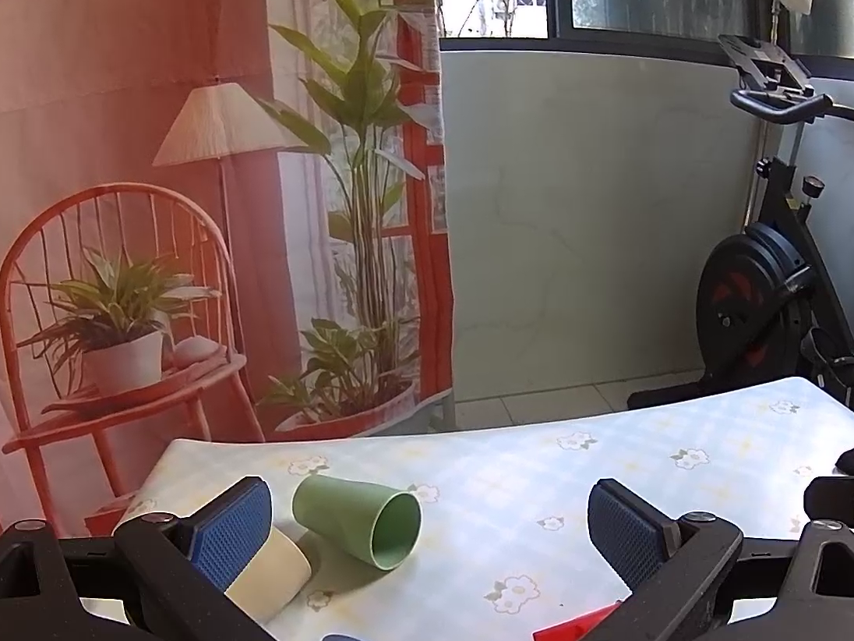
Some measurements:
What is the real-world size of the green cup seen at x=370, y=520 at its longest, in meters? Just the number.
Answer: 0.115
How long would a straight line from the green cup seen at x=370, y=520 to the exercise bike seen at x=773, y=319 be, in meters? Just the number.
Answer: 1.171
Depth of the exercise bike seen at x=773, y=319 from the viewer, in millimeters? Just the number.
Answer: 1207
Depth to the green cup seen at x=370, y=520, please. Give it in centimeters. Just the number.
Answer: 44.7
